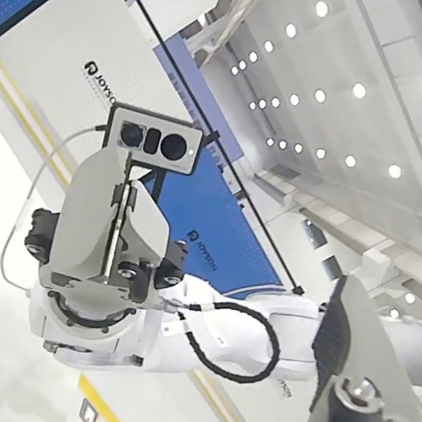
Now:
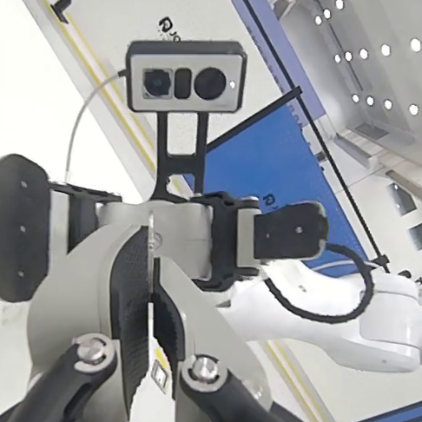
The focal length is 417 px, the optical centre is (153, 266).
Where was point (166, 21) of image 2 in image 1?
[91, 65]
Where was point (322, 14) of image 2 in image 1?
[238, 65]
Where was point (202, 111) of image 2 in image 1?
moved
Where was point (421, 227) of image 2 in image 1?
[332, 260]
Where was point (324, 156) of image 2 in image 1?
[242, 195]
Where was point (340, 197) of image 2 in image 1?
[258, 233]
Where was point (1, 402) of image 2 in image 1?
out of view
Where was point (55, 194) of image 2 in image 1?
moved
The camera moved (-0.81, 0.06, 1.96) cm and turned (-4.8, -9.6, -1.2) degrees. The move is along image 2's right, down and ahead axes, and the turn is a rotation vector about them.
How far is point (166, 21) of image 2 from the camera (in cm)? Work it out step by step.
Match in image 1: (91, 65)
Lens distortion: too large to triangulate
Estimated depth ≈ 279.2 cm
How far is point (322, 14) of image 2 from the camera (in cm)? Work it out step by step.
Match in image 1: (238, 65)
Lens distortion: too large to triangulate
Estimated depth ≈ 599.1 cm
